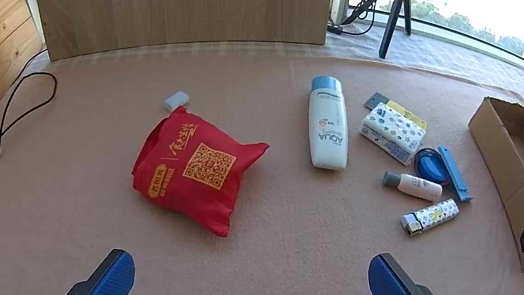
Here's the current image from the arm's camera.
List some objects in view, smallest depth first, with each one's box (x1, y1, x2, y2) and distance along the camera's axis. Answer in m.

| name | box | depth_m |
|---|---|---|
| red bag | [132, 107, 268, 237] | 0.242 |
| patterned lighter | [401, 199, 459, 236] | 0.251 |
| white bottle | [382, 171, 442, 202] | 0.272 |
| blue plastic comb | [437, 146, 473, 201] | 0.276 |
| patterned tissue pack | [360, 103, 426, 165] | 0.299 |
| white bottle | [309, 77, 348, 170] | 0.304 |
| small white plastic object | [164, 92, 189, 112] | 0.349 |

